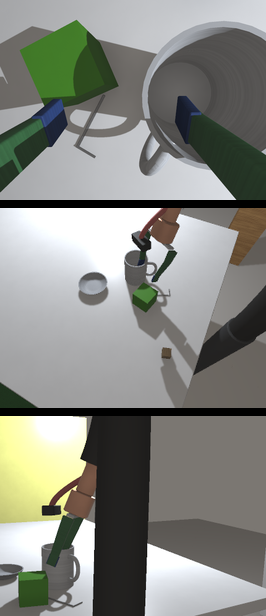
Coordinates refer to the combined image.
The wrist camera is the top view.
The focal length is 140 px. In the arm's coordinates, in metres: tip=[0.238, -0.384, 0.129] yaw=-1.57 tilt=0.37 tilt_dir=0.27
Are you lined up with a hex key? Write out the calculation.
Hex key: pixel (87, 128)
Where the gripper would land: (132, 102)
Offset right in the picture ≈ -0.058 m
Offset up in the picture ≈ -0.033 m
Picture right, in the arm's axes = (cos(yaw), sin(yaw)) = (cos(-1.57), sin(-1.57)) = (0.001, -1.000)
Picture up, in the arm's axes = (-sin(yaw), cos(yaw)) = (1.000, 0.001)
Move = offset right · picture right + offset up · picture up = -0.058 · (0.001, -1.000) + (-0.033) · (1.000, 0.001) = (-0.033, 0.058) m
Target = tip + move = (0.238, -0.384) + (-0.033, 0.058) = (0.205, -0.326) m
Distance to move = √((-0.033)² + 0.058²) = 0.067 m
Lined up (within 0.02 m)? 0.067 ≥ 0.02, so no
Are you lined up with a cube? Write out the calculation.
Cube: pixel (69, 66)
Where the gripper would land: (132, 102)
Offset right in the picture ≈ -0.047 m
Offset up in the picture ≈ 0.037 m
Picture right, in the arm's axes = (cos(yaw), sin(yaw)) = (cos(-1.57), sin(-1.57)) = (0.001, -1.000)
Picture up, in the arm's axes = (-sin(yaw), cos(yaw)) = (1.000, 0.001)
Move = offset right · picture right + offset up · picture up = -0.047 · (0.001, -1.000) + 0.037 · (1.000, 0.001) = (0.037, 0.047) m
Target = tip + move = (0.238, -0.384) + (0.037, 0.047) = (0.275, -0.337) m
Distance to move = √(0.037² + 0.047²) = 0.060 m
Lined up (within 0.02 m)? 0.060 ≥ 0.02, so no
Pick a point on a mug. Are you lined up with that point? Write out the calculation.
Mug: pixel (212, 85)
Where the gripper would land: (132, 102)
Offset right in the picture ≈ 0.092 m
Offset up in the picture ≈ 0.019 m
Picture right, in the arm's axes = (cos(yaw), sin(yaw)) = (cos(-1.57), sin(-1.57)) = (0.001, -1.000)
Picture up, in the arm's axes = (-sin(yaw), cos(yaw)) = (1.000, 0.001)
Move = offset right · picture right + offset up · picture up = 0.092 · (0.001, -1.000) + 0.019 · (1.000, 0.001) = (0.019, -0.092) m
Target = tip + move = (0.238, -0.384) + (0.019, -0.092) = (0.257, -0.476) m
Distance to move = √(0.019² + (-0.092)²) = 0.094 m
Lined up (within 0.02 m)? 0.094 ≥ 0.02, so no
